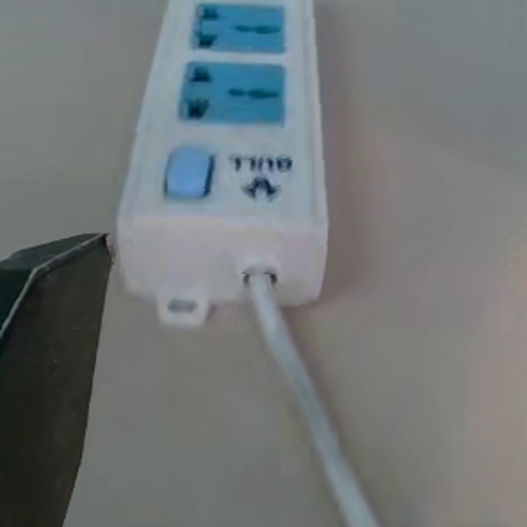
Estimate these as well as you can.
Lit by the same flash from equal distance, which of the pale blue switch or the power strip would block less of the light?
the pale blue switch

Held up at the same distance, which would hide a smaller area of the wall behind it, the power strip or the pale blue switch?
the pale blue switch

